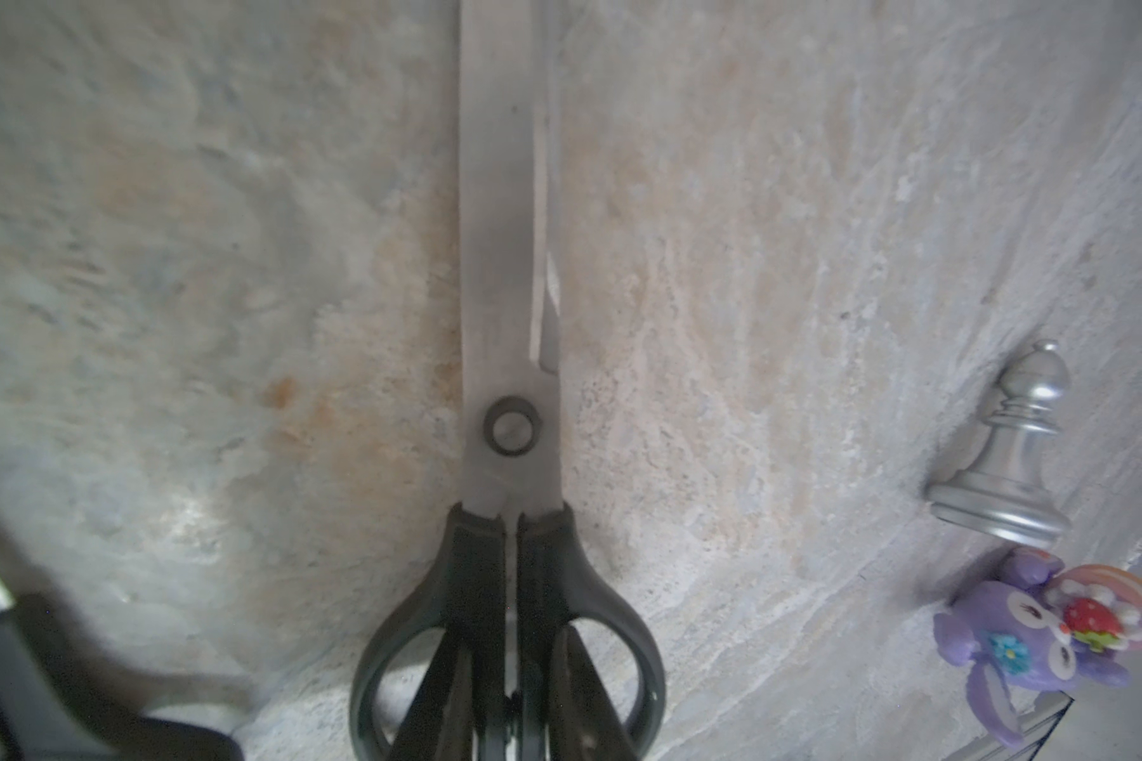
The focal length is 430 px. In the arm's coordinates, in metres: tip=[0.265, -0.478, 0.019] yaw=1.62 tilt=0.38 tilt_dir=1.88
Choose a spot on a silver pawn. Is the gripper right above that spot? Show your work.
Silver pawn: pixel (1004, 454)
Spot straight below the gripper: (519, 622)
Offset right in the picture ≈ 0.142 m
Offset up in the picture ≈ 0.020 m
Picture right, in the arm's axes = (cos(yaw), sin(yaw)) = (cos(1.62), sin(1.62)) = (-0.049, 0.999)
Picture up, in the arm's axes = (-sin(yaw), cos(yaw)) = (-0.999, -0.049)
Move = offset right × picture right + offset up × picture up = 0.142 × (-0.049, 0.999) + 0.020 × (-0.999, -0.049) = (-0.027, 0.141) m
Target = tip + move = (0.265, -0.478) + (-0.027, 0.141) = (0.238, -0.337) m
Distance to move = √((-0.027)² + 0.141²) = 0.144 m
Lined up (within 0.02 m)? 0.144 ≥ 0.02, so no
